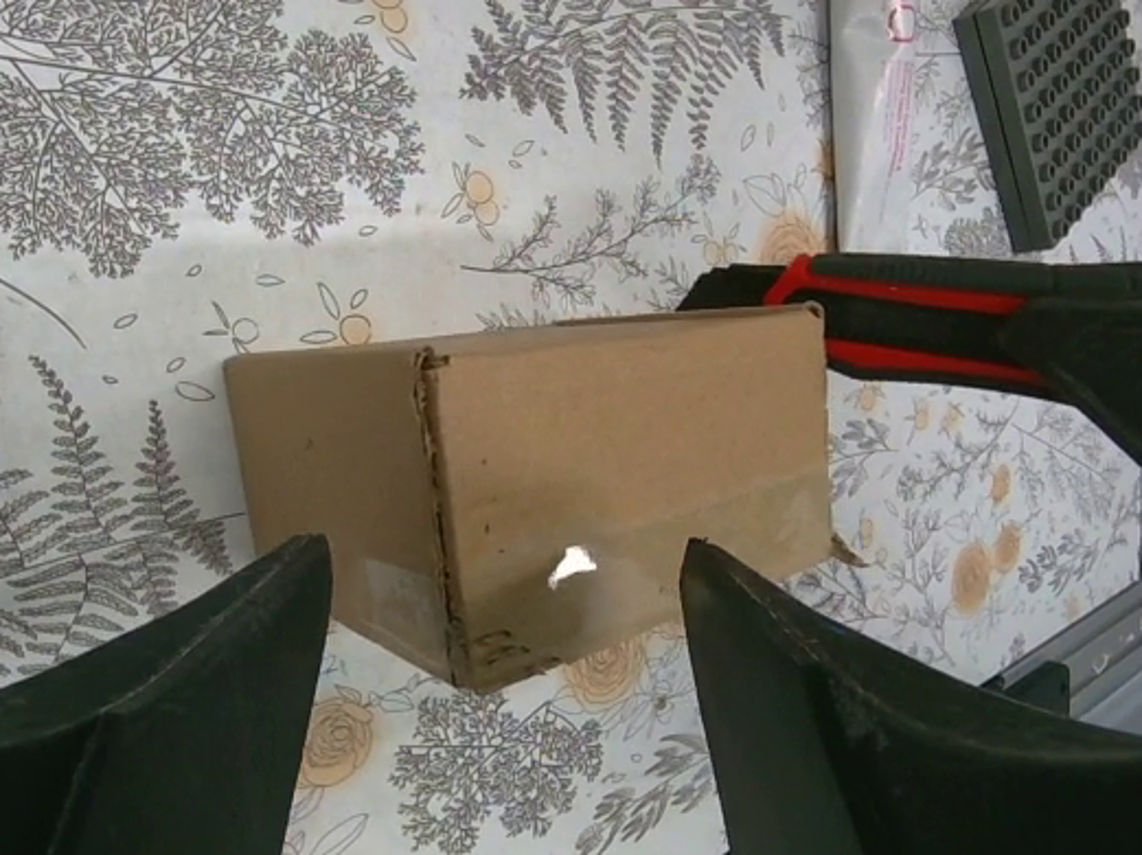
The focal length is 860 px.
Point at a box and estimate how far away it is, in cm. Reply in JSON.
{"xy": [509, 487], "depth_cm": 14.9}
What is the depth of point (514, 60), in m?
0.267
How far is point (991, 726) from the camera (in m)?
0.072
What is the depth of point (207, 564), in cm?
22.4
